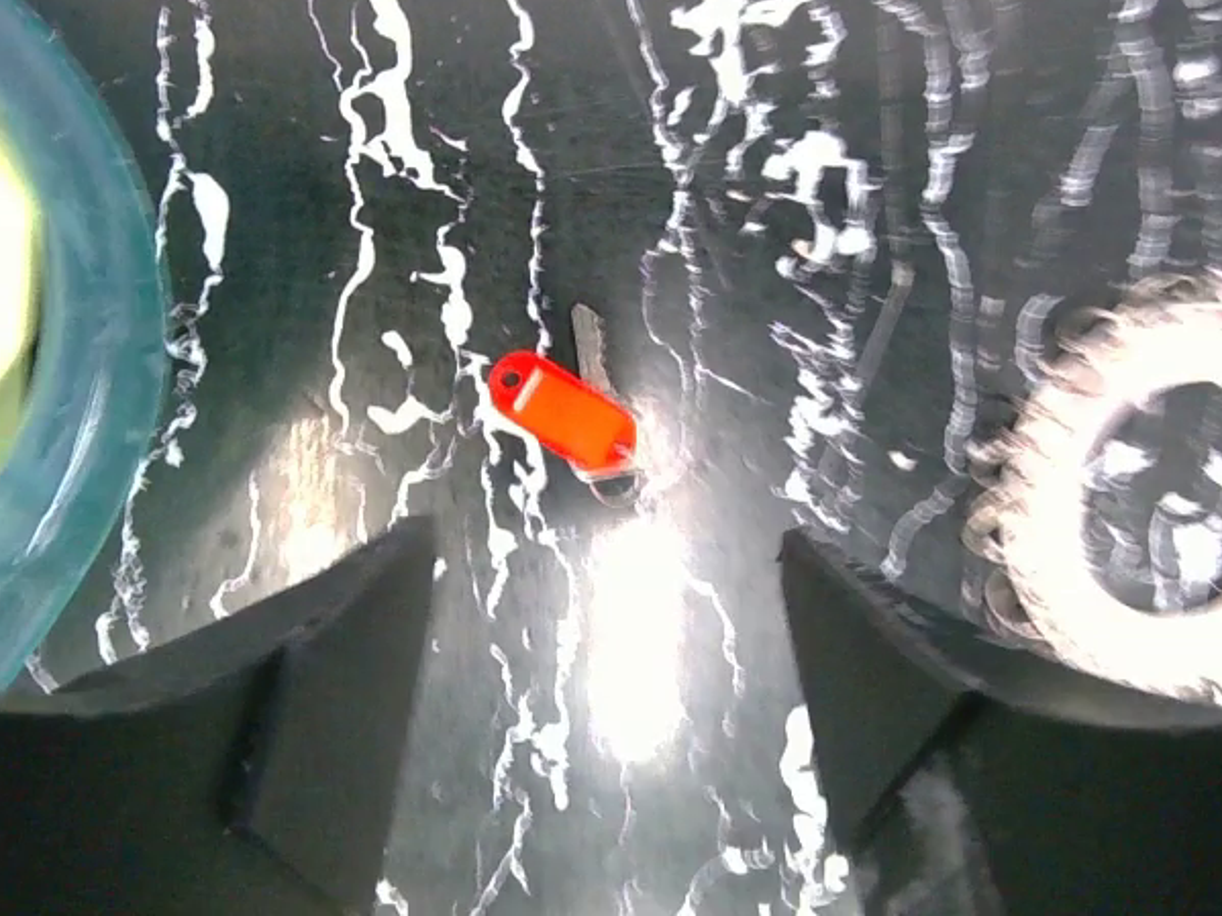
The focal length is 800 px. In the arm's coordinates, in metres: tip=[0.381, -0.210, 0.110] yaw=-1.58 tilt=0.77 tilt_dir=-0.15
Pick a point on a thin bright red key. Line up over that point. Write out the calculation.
Thin bright red key: pixel (586, 427)
Spot straight below the gripper: (573, 461)
Gap right in the picture ≈ 0.004 m
Gap up in the picture ≈ 0.010 m
Picture right, in the arm's axes = (cos(yaw), sin(yaw)) = (cos(-1.58), sin(-1.58)) = (-0.009, -1.000)
Picture up, in the arm's axes = (-sin(yaw), cos(yaw)) = (1.000, -0.009)
Move = gap right · picture right + gap up · picture up = 0.004 · (-0.009, -1.000) + 0.010 · (1.000, -0.009) = (0.010, -0.004) m
New position = tip + move = (0.381, -0.210) + (0.010, -0.004) = (0.391, -0.214) m
Distance to move = √(0.010² + (-0.004)²) = 0.011 m
Lined up already (within 0.02 m)? 0.011 < 0.02, so yes
